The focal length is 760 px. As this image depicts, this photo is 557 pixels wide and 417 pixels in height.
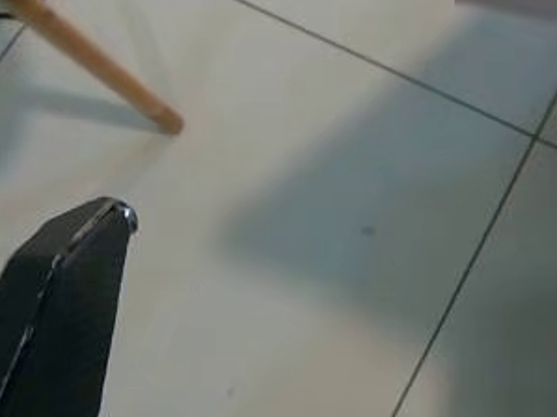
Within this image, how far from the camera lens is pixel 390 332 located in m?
0.784

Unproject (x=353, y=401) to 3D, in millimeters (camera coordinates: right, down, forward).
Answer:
(74, 188, 765)

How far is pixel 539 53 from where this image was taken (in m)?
0.846

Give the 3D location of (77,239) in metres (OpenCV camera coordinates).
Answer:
(-0.023, 0.003, 0.088)

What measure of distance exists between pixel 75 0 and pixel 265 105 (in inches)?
11.31

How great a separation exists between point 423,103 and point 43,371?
2.643 feet

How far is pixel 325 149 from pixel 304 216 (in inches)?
3.15

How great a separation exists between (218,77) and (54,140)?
0.666ft

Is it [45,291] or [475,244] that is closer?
[45,291]

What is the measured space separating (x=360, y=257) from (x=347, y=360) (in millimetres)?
107

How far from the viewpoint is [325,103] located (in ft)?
2.839

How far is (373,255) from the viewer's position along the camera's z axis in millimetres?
811

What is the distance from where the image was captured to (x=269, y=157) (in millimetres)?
855

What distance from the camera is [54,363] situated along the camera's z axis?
0.082 meters

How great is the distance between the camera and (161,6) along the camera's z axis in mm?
930

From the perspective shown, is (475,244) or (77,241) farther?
(475,244)

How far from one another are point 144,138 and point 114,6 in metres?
0.186

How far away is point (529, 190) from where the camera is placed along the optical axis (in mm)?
805

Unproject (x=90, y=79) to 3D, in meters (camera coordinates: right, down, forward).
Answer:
(-0.224, -0.156, 0.911)

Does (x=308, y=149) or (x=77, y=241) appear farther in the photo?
(x=308, y=149)

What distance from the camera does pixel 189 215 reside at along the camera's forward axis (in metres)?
0.848
